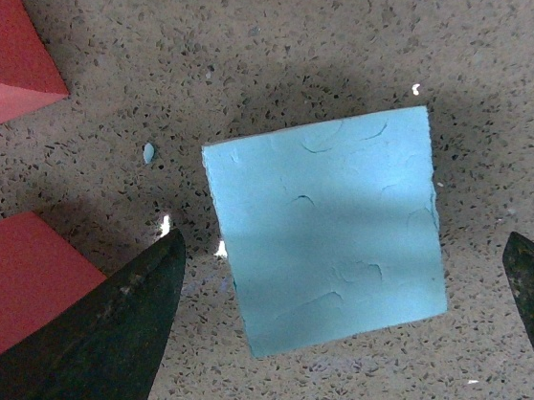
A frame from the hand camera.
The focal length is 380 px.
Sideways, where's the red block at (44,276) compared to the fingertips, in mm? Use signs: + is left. 93
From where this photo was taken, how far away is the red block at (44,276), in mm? 120
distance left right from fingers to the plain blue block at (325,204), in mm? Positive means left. 5
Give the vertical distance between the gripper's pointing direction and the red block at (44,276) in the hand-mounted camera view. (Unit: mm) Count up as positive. -20
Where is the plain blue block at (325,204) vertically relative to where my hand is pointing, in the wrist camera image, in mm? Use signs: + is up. 11
